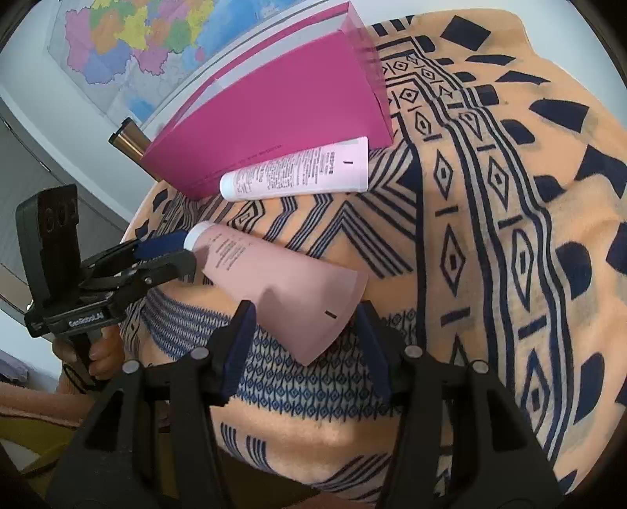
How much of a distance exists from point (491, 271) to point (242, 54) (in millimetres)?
449

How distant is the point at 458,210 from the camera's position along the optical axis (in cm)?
12.1

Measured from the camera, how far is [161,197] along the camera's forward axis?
44.8 cm

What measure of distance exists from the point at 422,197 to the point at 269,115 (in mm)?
134

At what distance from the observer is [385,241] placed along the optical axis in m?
0.14

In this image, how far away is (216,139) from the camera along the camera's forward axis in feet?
0.68

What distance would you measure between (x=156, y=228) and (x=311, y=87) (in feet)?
1.17

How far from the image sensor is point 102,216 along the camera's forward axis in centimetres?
108.1

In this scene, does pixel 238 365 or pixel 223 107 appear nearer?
pixel 238 365

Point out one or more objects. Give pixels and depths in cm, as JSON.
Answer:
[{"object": "brown cylinder", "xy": [127, 137], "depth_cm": 42.4}]

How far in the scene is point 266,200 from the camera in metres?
0.23

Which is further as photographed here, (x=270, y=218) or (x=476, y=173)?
(x=270, y=218)

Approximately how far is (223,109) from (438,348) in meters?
0.22

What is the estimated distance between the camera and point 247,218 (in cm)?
22.3

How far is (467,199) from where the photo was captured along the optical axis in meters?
0.12

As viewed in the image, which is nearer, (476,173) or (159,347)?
(476,173)

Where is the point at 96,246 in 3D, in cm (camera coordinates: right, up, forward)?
(-123.8, -0.5, 104.1)

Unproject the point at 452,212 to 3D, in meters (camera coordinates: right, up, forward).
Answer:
(0.088, 0.020, 0.123)
